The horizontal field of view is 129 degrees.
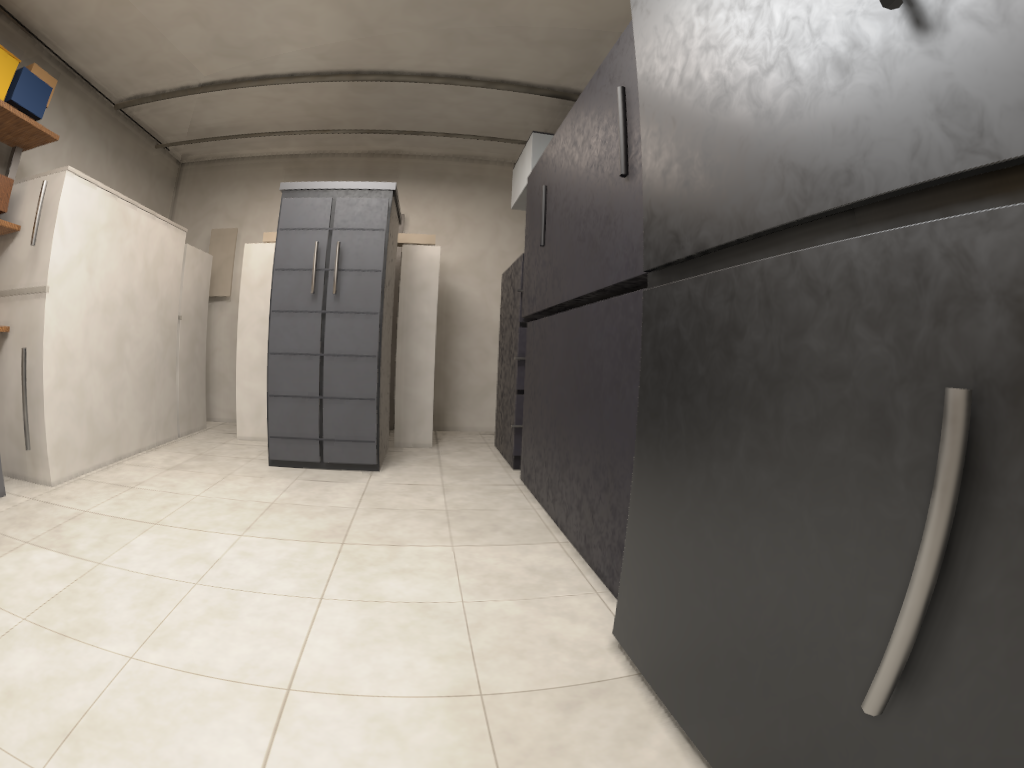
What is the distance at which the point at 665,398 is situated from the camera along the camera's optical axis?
1034 millimetres

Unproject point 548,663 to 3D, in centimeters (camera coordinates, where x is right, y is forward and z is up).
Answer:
(10.4, 112.5, -79.5)

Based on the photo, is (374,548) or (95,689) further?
(374,548)

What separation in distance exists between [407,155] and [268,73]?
6.946 ft

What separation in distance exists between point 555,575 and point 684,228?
1.369 meters

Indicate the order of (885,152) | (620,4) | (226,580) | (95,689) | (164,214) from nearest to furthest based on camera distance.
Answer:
(885,152), (95,689), (226,580), (620,4), (164,214)

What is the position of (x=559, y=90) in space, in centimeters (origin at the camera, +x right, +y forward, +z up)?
(40.9, 334.8, 252.8)

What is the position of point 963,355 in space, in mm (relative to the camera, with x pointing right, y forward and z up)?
(502, 328, 32)

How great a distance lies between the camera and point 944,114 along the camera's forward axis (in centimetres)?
29.6

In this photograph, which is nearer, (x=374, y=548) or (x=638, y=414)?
(x=638, y=414)

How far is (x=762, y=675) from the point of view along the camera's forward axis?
59.1 cm

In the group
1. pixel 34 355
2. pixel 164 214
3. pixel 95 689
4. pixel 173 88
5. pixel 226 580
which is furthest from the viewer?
pixel 164 214

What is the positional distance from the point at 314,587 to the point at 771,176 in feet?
5.876

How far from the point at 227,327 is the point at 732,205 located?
526.3 cm

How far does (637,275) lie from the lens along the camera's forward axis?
146.9 centimetres

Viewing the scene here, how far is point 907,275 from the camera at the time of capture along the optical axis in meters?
0.403

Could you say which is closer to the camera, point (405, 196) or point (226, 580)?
point (226, 580)

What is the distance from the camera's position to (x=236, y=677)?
0.869m

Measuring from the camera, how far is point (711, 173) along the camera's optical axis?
2.703 feet

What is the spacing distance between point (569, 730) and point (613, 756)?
5.15 inches

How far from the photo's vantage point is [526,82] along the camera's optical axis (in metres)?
3.251

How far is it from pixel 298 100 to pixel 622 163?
351.6 cm

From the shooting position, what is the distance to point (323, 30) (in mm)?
2391
